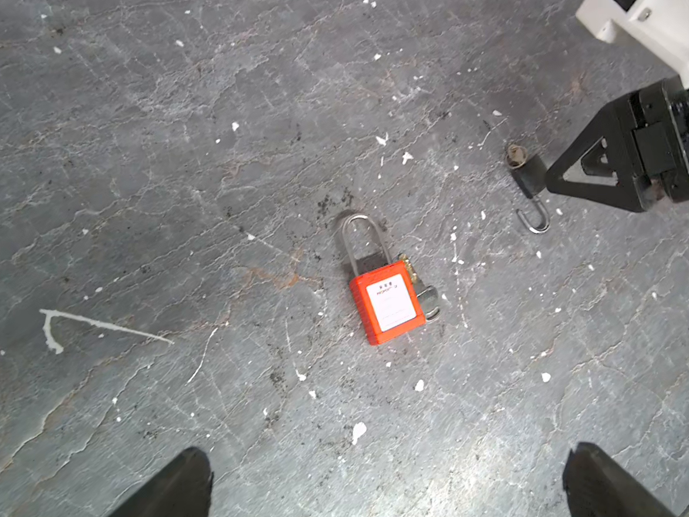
Looking at the spot at pixel [272, 231] and the black padlock near [526, 170], what sits nearer the lens is the spot at pixel [272, 231].
The loose key near [429, 296] and the spot at pixel [103, 202] are 223 millimeters apart.
The photo places the spot at pixel [464, 154] at a depth of 337 millimeters.
